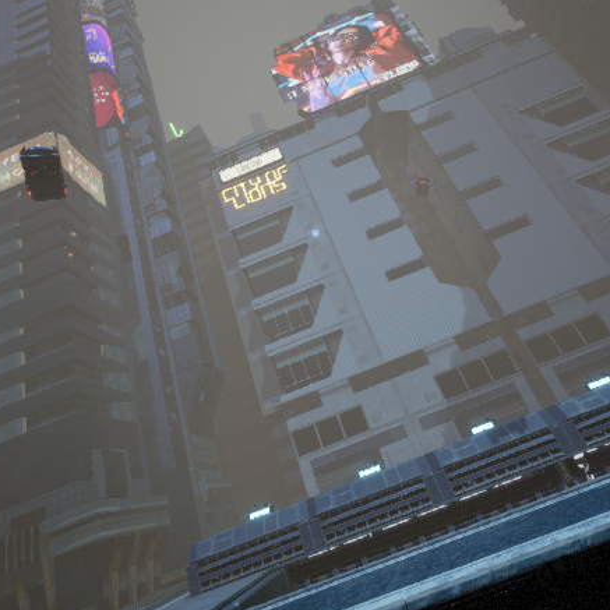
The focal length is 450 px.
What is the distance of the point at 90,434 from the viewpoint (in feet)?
118

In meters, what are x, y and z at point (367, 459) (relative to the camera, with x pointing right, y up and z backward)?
(6.15, -14.90, -46.06)

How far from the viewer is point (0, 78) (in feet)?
173

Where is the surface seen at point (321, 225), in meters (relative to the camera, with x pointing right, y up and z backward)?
(2.11, 10.32, -55.84)

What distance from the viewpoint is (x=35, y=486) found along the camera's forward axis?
34075 mm

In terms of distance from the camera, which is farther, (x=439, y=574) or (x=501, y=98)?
(x=501, y=98)

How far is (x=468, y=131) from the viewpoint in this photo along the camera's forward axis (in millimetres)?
55950

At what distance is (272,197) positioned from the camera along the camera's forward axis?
58796 millimetres

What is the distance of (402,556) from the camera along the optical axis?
35.2 feet

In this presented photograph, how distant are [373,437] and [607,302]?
27550 mm

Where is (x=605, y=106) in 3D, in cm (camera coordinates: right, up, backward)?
(3936, 2617, -5652)

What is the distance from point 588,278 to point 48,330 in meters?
52.7

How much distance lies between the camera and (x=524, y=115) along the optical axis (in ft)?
183

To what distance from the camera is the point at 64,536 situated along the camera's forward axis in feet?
104

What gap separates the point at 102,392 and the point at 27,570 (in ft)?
41.7

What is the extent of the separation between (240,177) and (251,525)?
48.2 metres

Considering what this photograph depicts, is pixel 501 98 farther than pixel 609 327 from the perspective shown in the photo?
Yes

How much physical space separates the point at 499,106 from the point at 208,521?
58511mm

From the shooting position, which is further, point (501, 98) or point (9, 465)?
point (501, 98)

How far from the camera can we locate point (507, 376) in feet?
150

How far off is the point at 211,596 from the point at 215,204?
53420 mm

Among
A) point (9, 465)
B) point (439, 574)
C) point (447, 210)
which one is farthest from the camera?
point (447, 210)

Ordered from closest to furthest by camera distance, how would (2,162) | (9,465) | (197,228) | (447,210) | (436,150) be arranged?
(9,465)
(2,162)
(436,150)
(447,210)
(197,228)
